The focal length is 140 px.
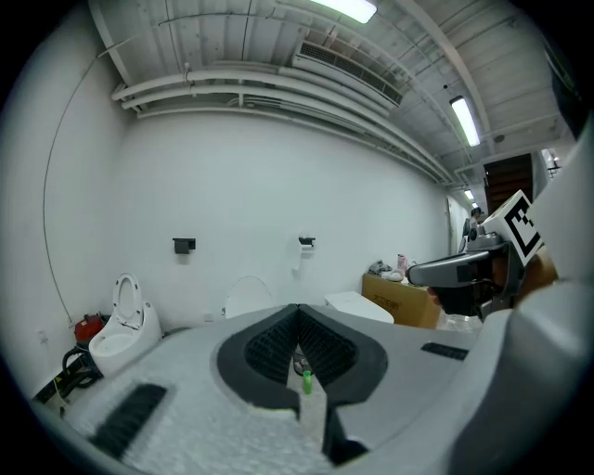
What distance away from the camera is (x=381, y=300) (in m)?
1.356

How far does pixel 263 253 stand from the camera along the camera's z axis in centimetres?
131.5

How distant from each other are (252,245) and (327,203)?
0.916 meters

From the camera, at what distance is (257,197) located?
51.34 inches

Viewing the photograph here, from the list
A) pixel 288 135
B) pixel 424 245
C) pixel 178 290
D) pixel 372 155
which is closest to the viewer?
pixel 178 290

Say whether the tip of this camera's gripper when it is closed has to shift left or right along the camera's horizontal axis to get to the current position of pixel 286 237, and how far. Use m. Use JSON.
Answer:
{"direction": "left", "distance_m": 0.113}

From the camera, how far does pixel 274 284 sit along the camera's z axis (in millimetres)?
1341

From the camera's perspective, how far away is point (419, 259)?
219.4 cm

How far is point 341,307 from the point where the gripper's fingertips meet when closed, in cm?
124.0

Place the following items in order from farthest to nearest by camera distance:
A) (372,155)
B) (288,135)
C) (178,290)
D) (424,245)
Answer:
1. (424,245)
2. (372,155)
3. (288,135)
4. (178,290)

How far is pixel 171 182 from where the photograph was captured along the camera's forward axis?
1037 mm

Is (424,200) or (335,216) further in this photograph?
(424,200)

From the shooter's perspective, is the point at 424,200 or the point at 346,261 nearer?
the point at 346,261

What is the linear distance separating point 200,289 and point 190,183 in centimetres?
102.1

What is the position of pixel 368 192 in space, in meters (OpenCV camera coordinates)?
(0.984, -0.607, 1.745)

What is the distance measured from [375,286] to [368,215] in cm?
90.2

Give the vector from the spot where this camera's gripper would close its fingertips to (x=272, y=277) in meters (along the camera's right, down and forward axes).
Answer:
(-0.249, 0.352, 1.227)

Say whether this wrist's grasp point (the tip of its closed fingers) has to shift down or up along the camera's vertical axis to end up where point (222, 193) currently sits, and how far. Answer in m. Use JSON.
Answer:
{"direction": "up", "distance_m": 0.464}

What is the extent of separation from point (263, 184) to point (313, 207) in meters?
0.573

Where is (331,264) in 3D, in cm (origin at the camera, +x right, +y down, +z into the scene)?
(39.5, 31.9, 154.2)

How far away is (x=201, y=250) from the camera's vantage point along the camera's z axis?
114.2cm

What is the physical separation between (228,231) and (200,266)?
1.413 ft

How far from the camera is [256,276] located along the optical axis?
1.291m

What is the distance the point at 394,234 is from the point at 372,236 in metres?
0.529

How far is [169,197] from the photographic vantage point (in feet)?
3.398

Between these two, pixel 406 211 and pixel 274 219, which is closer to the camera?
pixel 274 219

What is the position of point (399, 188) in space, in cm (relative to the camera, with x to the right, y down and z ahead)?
(174.2, -81.7, 200.0)
